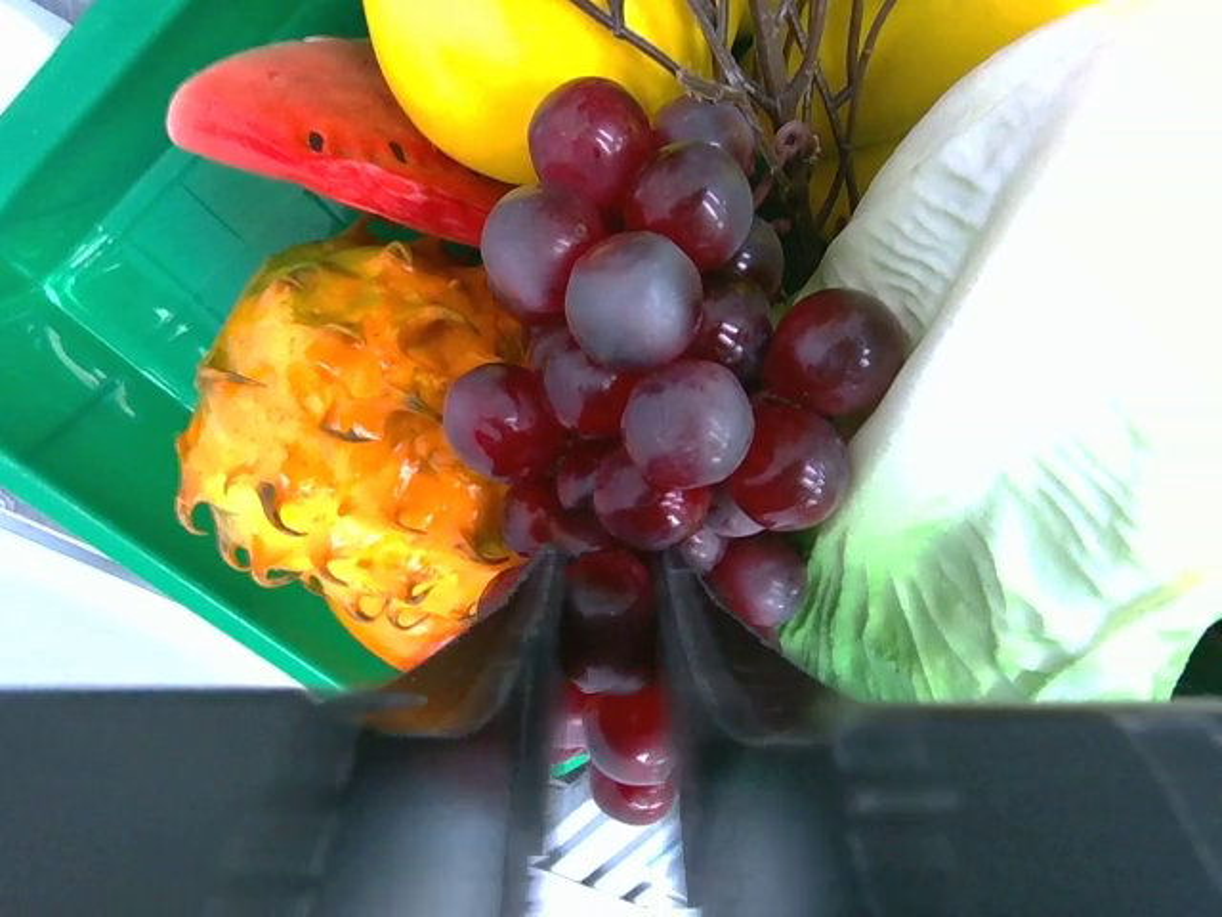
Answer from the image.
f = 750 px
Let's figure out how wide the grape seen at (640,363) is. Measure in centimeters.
1.9 cm

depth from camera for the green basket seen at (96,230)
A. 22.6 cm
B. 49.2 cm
A.

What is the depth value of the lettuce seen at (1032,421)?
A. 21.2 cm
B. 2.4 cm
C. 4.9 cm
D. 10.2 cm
D.

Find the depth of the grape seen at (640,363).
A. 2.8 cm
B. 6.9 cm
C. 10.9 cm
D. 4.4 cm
C.

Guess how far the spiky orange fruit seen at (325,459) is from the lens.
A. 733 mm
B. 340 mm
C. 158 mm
C.

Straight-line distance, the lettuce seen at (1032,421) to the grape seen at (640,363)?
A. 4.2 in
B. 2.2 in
B.

